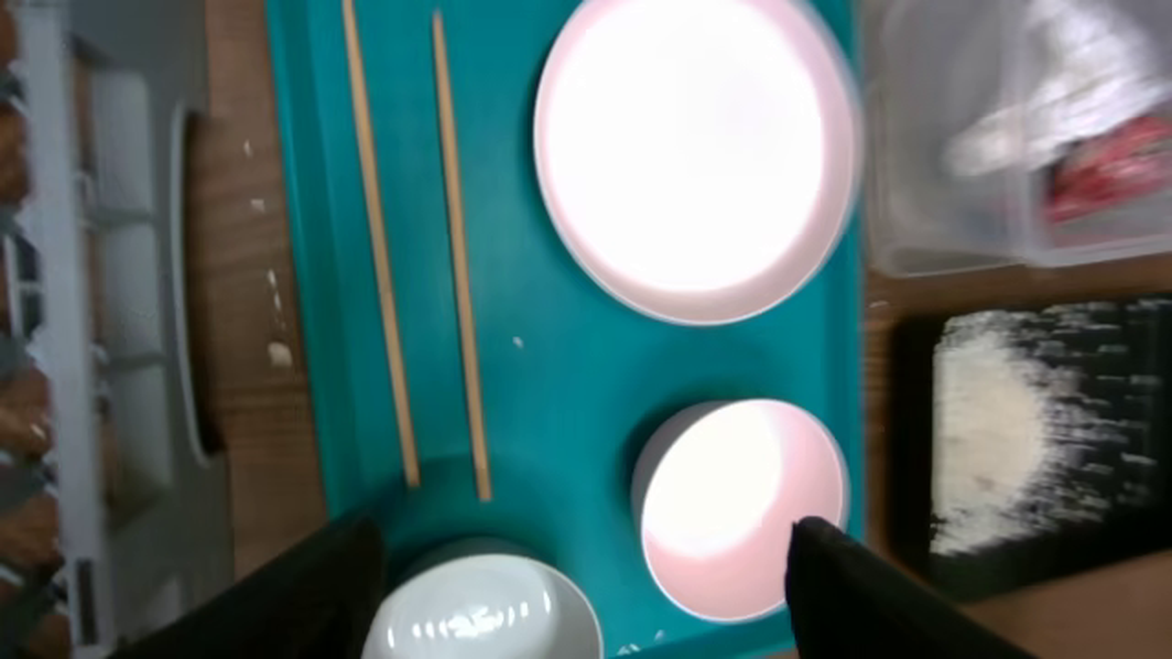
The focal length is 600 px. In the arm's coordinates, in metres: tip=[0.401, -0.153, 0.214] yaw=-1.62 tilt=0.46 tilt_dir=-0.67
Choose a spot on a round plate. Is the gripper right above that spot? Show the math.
Round plate: pixel (698, 125)
Where the gripper would land: (467, 360)
Offset right in the picture: about 0.124 m
Offset up in the picture: about 0.125 m
Picture right, in the arm's axes = (cos(yaw), sin(yaw)) = (cos(-1.62), sin(-1.62)) = (-0.049, -0.999)
Picture up, in the arm's axes = (-sin(yaw), cos(yaw)) = (0.999, -0.049)
Move = offset right * picture right + offset up * picture up = 0.124 * (-0.049, -0.999) + 0.125 * (0.999, -0.049) = (0.119, -0.130) m
Goal = tip + move = (0.401, -0.153) + (0.119, -0.130) = (0.520, -0.283) m
Length of the move = sqrt(0.119^2 + (-0.130)^2) = 0.176 m
Lined up (within 0.02 m)? 0.176 >= 0.02, so no
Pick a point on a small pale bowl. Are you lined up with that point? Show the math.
Small pale bowl: pixel (738, 467)
Where the gripper would land: (467, 360)
Offset right in the picture: about 0.154 m
Offset up in the picture: about -0.066 m
Picture right, in the arm's axes = (cos(yaw), sin(yaw)) = (cos(-1.62), sin(-1.62)) = (-0.049, -0.999)
Picture up, in the arm's axes = (-sin(yaw), cos(yaw)) = (0.999, -0.049)
Move = offset right * picture right + offset up * picture up = 0.154 * (-0.049, -0.999) + (-0.066) * (0.999, -0.049) = (-0.073, -0.151) m
Goal = tip + move = (0.401, -0.153) + (-0.073, -0.151) = (0.328, -0.304) m
Length of the move = sqrt((-0.073)^2 + (-0.151)^2) = 0.168 m
Lined up (within 0.02 m)? 0.168 >= 0.02, so no
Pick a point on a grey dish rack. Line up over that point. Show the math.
Grey dish rack: pixel (143, 539)
Where the gripper would land: (467, 360)
Offset right in the picture: about -0.119 m
Offset up in the picture: about -0.052 m
Picture right, in the arm's axes = (cos(yaw), sin(yaw)) = (cos(-1.62), sin(-1.62)) = (-0.049, -0.999)
Picture up, in the arm's axes = (-sin(yaw), cos(yaw)) = (0.999, -0.049)
Move = offset right * picture right + offset up * picture up = -0.119 * (-0.049, -0.999) + (-0.052) * (0.999, -0.049) = (-0.046, 0.121) m
Goal = tip + move = (0.401, -0.153) + (-0.046, 0.121) = (0.355, -0.032) m
Length of the move = sqrt((-0.046)^2 + 0.121^2) = 0.129 m
Lined up before the move (within 0.02 m)? 0.129 >= 0.02, so no
